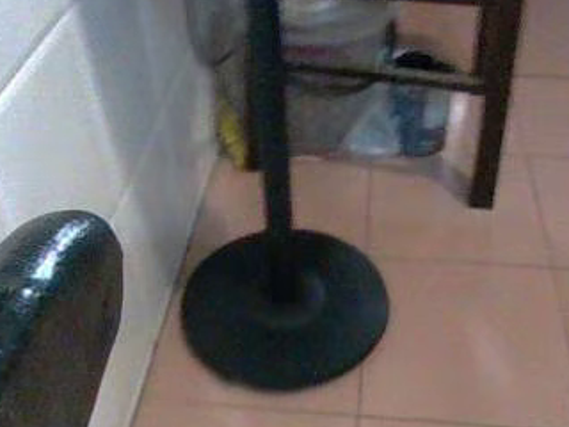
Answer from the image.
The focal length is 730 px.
**Tell me the distance from the viewpoint to point (x=271, y=6). No need to be exact.**
about 73 cm

**Estimate how far from the lens point (x=248, y=276) is. No need to be exact.**
about 102 cm

**How far off is point (x=368, y=347) from whoever took this picture? No need to be exact.**
about 94 cm

**I'd like the distance from the camera to point (x=248, y=111). No need to be exact.**
about 116 cm

**distance point (x=203, y=118) and point (x=112, y=29)
No need to be exact.**
about 40 cm

**Could you work out the distance between point (x=248, y=111) and point (x=178, y=298)? No need to be exact.**
about 33 cm

**Estimate the camera's range to point (x=203, y=118). No need to be exact.**
about 113 cm

